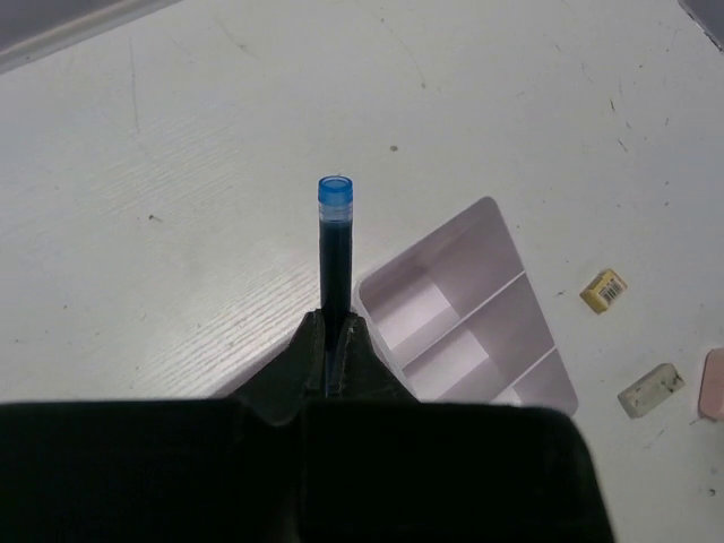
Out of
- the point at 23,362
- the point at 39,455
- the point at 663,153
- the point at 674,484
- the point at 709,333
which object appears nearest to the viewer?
the point at 39,455

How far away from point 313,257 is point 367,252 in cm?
4.3

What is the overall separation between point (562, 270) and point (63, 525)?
407mm

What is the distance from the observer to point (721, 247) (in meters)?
0.413

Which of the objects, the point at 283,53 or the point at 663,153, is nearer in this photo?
the point at 283,53

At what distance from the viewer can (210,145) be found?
36.2 centimetres

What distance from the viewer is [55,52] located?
14.16 inches

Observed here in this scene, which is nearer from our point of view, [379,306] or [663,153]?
[379,306]

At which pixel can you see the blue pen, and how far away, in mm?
[334, 249], 127 mm

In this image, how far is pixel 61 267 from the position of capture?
323 mm

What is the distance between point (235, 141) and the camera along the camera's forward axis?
36.6cm

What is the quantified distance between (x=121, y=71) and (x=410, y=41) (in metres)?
0.256

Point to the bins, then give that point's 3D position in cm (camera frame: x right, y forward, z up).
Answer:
(424, 311), at (5.7, 35.3, -2.8)

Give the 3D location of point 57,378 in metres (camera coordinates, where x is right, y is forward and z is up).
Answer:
(-0.206, 0.305, -0.071)

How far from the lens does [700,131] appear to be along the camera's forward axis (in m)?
0.442

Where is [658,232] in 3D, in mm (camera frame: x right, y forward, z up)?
(283, 407, 40)

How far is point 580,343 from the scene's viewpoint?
1.213 ft

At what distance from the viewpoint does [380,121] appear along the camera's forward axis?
0.390 metres

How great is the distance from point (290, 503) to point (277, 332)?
0.902 ft
